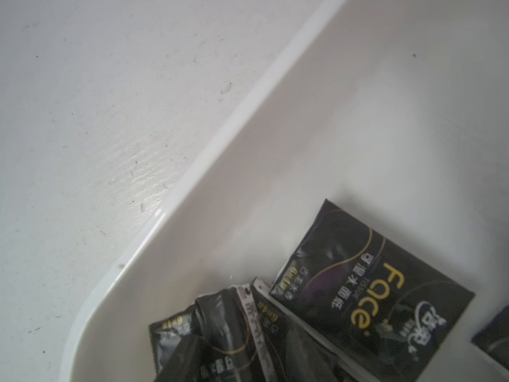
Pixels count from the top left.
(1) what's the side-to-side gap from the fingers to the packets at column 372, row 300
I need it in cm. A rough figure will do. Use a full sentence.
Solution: The sideways correction needed to align the end effector with the packets at column 372, row 300 is 6 centimetres to the right.
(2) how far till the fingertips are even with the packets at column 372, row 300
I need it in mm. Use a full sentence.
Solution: Along where the gripper points, the separation between its tips and the packets at column 372, row 300 is 13 millimetres.
